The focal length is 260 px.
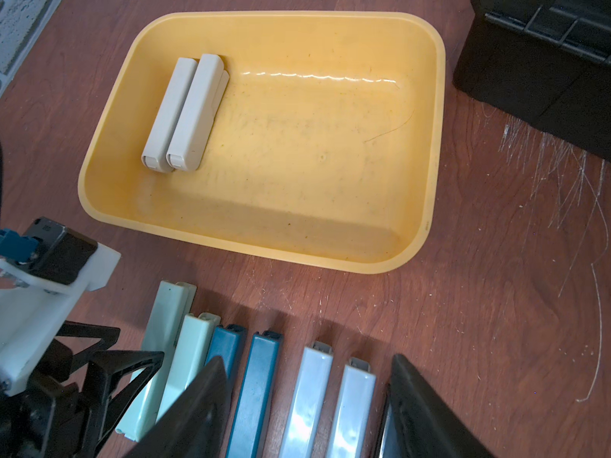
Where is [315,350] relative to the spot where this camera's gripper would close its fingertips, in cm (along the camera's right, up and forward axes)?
(0.5, -5.0, 13.2)

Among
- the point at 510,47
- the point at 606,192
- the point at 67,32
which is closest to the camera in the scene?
the point at 510,47

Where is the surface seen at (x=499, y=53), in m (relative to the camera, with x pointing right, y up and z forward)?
(0.179, 0.151, 0.229)

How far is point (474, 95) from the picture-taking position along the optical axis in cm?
28.7

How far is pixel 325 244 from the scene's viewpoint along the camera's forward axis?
11.11 inches

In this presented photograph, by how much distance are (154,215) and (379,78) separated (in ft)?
1.05

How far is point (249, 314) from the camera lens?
0.28 metres

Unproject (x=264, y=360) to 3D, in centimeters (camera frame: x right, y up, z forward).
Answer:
(-3.8, -11.2, 23.7)

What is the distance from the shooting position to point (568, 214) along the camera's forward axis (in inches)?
9.80

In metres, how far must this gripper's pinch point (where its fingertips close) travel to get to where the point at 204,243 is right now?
0.17

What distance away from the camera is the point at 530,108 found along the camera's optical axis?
0.841ft

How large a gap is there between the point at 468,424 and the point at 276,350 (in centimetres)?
18.2

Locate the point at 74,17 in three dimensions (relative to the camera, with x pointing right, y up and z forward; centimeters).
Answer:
(-39.7, 34.0, 44.8)

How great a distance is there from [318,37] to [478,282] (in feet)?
1.00

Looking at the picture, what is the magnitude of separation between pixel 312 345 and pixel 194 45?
0.37 meters

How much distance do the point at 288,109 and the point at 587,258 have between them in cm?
34.9

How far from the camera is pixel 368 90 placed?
31.6 centimetres

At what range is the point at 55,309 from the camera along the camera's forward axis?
165 millimetres

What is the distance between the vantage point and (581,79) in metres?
0.20

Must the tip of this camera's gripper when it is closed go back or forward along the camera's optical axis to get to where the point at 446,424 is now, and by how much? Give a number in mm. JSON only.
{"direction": "back", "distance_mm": 40}

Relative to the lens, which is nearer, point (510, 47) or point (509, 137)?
point (510, 47)

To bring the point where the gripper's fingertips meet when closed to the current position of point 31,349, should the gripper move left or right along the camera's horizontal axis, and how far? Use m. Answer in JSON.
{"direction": "left", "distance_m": 0.161}

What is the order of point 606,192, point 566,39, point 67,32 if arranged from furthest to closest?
point 67,32 > point 606,192 > point 566,39

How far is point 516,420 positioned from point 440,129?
0.24 m

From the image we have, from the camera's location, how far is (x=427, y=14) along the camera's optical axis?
13.02 inches

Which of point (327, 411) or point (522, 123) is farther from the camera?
point (522, 123)
